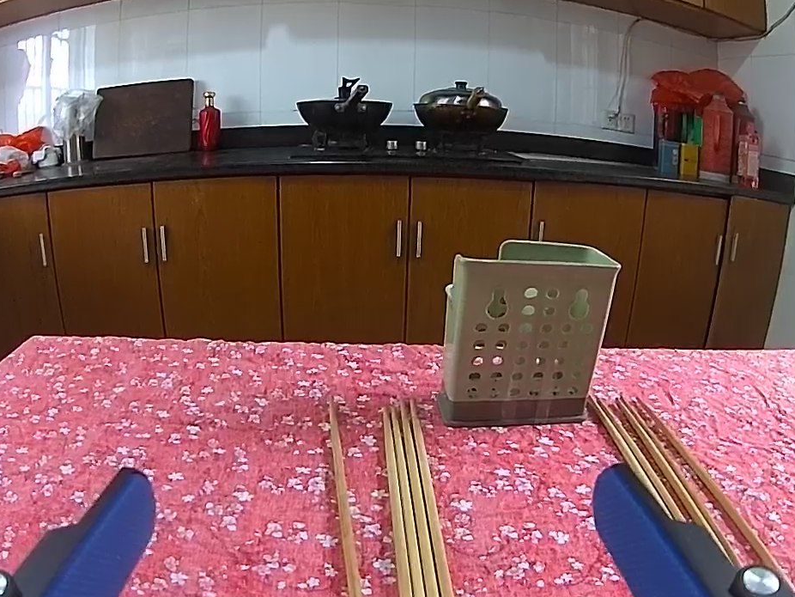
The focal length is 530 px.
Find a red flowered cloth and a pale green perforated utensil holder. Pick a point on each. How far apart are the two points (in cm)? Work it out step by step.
Red flowered cloth: at (209, 479), depth ≈ 35.3 cm
Pale green perforated utensil holder: at (524, 337), depth ≈ 40.6 cm
Gap in the image plane ≈ 25.6 cm
Depth gap = 40.6 − 35.3 = 5.3 cm
Distance = √(gap in the image plane² + depth gap²) = √(25.6² + 5.3²) = 26.1 cm
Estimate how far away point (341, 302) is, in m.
1.61
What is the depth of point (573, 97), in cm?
195.5
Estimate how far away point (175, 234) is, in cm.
148.5
